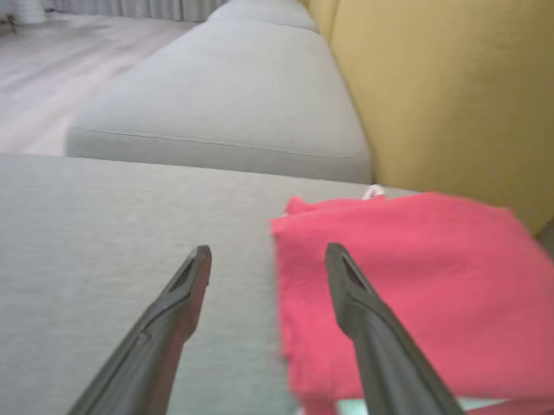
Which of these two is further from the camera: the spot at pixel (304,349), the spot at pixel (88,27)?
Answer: The spot at pixel (88,27).
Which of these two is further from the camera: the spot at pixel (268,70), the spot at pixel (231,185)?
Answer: The spot at pixel (268,70).
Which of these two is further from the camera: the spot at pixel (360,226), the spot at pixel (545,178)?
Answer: The spot at pixel (545,178).
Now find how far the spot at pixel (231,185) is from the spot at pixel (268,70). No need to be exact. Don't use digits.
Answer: Four hundred sixty-six millimetres.
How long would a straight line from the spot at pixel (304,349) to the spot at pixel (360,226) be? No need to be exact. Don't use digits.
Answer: Eighty-six millimetres.
